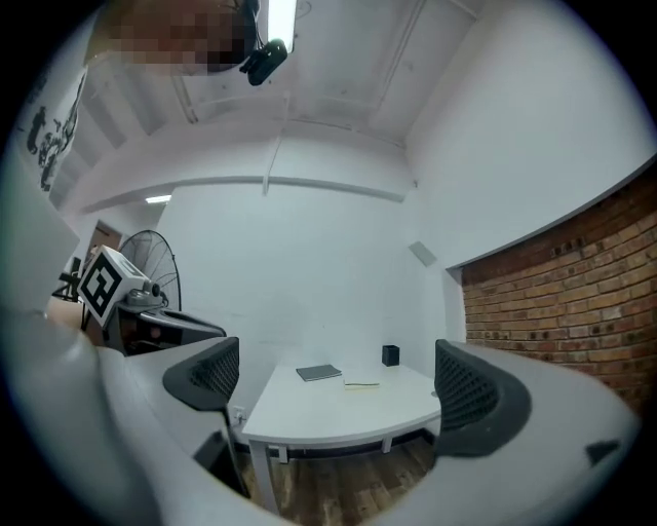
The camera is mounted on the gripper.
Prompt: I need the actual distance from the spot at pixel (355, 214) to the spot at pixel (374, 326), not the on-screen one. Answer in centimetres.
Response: 93.3 cm

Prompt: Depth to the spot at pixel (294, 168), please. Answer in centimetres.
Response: 130.1 cm

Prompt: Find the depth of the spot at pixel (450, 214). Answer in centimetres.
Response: 105.7 cm

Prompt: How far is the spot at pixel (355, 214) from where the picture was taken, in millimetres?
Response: 1328 mm

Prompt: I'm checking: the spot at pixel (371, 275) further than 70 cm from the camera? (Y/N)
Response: Y

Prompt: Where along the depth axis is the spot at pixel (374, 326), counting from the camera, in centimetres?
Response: 106.1 cm

